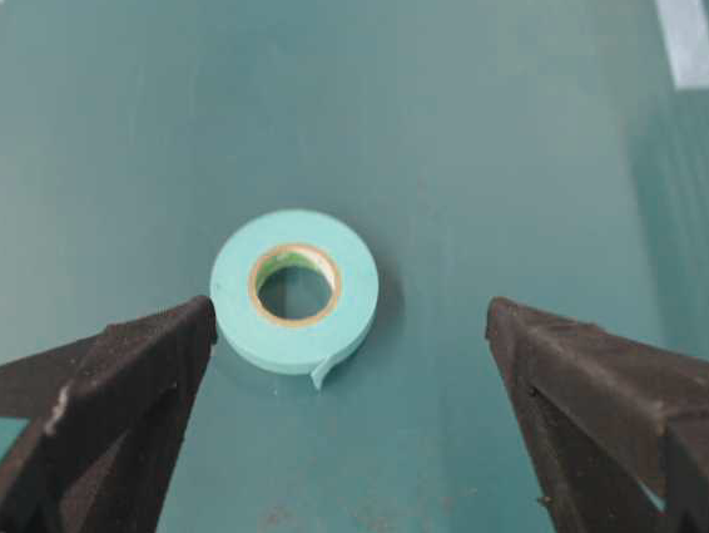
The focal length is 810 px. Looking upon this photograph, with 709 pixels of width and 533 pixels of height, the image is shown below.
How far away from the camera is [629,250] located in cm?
28.0

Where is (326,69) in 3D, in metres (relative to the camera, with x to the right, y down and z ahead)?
(-0.011, -0.075, 0.312)

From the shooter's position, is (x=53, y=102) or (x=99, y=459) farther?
(x=53, y=102)

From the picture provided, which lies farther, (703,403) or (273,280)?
(273,280)

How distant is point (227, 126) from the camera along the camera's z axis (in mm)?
299

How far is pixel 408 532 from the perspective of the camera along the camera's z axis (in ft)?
0.777

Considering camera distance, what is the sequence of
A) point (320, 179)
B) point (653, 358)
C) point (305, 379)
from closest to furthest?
point (653, 358), point (305, 379), point (320, 179)

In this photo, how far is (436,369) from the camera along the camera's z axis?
0.259 meters

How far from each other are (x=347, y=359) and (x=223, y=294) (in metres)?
0.045

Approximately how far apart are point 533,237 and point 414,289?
4.6 cm

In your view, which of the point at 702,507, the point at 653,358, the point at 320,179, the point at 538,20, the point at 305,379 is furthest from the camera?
the point at 538,20

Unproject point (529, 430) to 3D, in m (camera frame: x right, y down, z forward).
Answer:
(0.029, 0.027, 0.134)

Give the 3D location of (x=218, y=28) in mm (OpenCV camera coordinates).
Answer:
(-53, -93, 320)

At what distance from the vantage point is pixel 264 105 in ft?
0.997

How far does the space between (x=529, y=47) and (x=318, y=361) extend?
0.508 ft

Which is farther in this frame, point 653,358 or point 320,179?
point 320,179

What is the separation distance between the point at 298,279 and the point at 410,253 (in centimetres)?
3.9

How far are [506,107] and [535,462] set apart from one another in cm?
19.8

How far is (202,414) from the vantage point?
0.251 metres

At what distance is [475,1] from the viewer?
32.9 cm

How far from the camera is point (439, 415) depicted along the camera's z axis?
0.829 ft

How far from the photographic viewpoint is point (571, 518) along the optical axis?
11.9cm

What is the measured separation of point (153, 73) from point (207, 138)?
0.037 m
